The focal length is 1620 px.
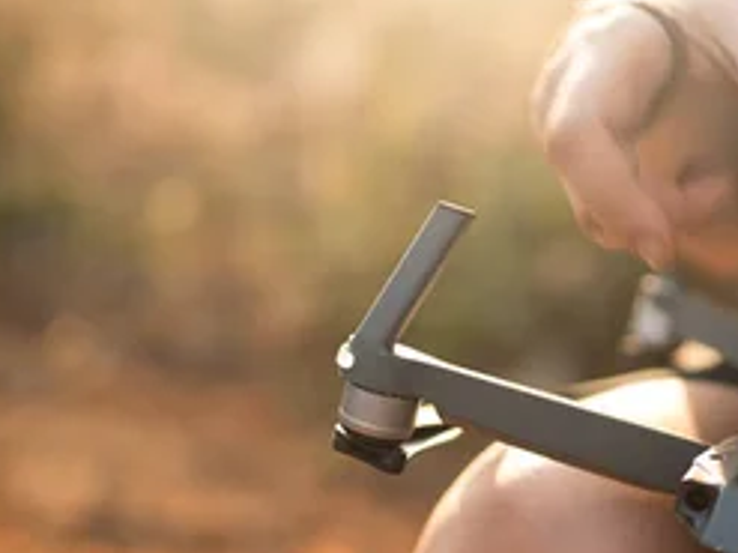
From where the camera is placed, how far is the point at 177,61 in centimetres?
351

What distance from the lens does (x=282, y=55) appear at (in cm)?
351

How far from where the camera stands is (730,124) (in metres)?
0.92

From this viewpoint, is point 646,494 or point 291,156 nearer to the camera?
point 646,494

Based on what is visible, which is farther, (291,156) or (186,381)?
(291,156)

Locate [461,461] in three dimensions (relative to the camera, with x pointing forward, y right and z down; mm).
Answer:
(2045, 117, 234)

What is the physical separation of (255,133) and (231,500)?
1.22 m

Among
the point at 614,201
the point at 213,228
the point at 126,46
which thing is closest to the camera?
the point at 614,201

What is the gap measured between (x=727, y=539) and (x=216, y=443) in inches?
60.9

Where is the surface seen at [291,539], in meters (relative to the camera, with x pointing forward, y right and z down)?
(1.92, -0.09, 0.31)

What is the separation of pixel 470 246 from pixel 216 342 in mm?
418

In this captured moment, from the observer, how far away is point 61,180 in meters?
2.73

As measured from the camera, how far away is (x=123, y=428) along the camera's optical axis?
215 cm

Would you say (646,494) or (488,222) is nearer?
(646,494)

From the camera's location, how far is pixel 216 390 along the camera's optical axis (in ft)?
7.50

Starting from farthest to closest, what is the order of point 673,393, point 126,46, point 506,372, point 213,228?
point 126,46, point 213,228, point 506,372, point 673,393

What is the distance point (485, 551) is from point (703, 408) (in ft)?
0.55

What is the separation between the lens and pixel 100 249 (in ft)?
8.44

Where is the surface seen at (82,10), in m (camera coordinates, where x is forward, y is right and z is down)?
(3.34, -0.57, -0.53)

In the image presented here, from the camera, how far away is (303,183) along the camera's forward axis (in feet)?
9.08

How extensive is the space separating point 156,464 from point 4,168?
880mm

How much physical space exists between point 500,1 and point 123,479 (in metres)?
1.13

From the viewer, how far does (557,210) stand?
7.38ft
